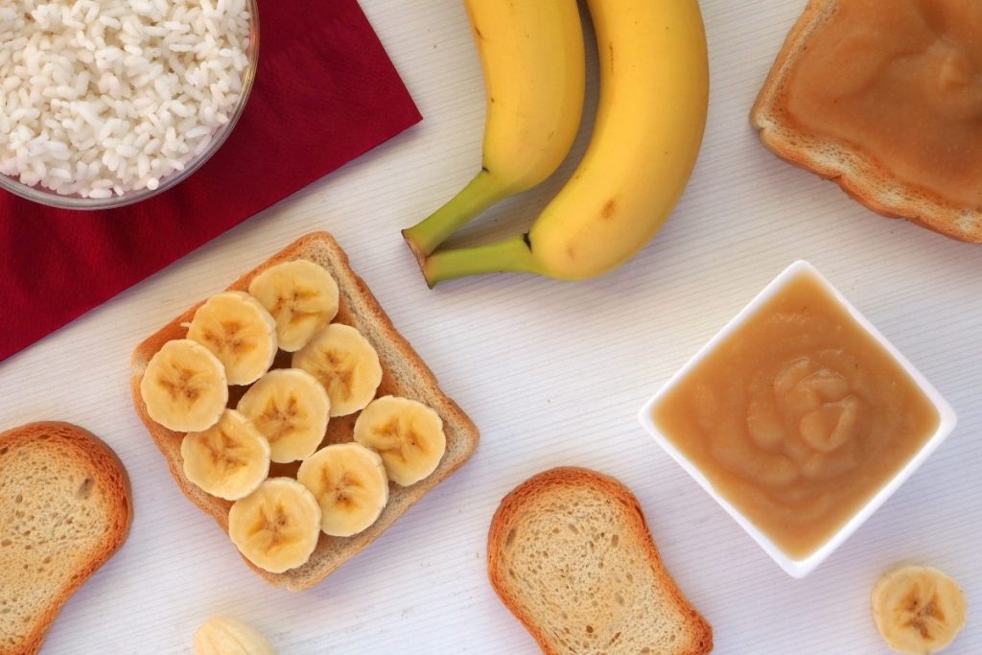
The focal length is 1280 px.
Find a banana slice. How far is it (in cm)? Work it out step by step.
Position in the image: (345, 487)
Endpoints: (332, 445), (361, 530)
Span in the image = sqrt((361 - 332)^2 + (530 - 445)^2) = 90 px
Actual span: about 3.4 cm
Depth = focal length * actual span / span in the image = 1280 * 3.4 / 90 = 48.4 cm
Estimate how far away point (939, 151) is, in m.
0.47
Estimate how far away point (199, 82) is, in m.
0.45
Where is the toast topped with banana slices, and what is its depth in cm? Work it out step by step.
Position in the image: (295, 414)
Endpoints: (213, 296), (384, 529)
Span in the image = sqrt((384 - 213)^2 + (529 - 296)^2) = 289 px
Actual span: about 10.9 cm
Depth = focal length * actual span / span in the image = 1280 * 10.9 / 289 = 48.3 cm
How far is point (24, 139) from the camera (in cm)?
43.8
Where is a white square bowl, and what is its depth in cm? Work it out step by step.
Position in the image: (876, 499)
Endpoints: (718, 334), (876, 507)
Span in the image = sqrt((876 - 718)^2 + (507 - 334)^2) = 234 px
Actual span: about 8.5 cm
Depth = focal length * actual span / span in the image = 1280 * 8.5 / 234 = 46.5 cm
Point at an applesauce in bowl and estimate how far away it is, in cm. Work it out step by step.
Position in the image: (798, 418)
Endpoints: (712, 341), (886, 495)
Span in the image = sqrt((886 - 712)^2 + (495 - 341)^2) = 232 px
Actual span: about 8.3 cm
Depth = focal length * actual span / span in the image = 1280 * 8.3 / 232 = 45.8 cm
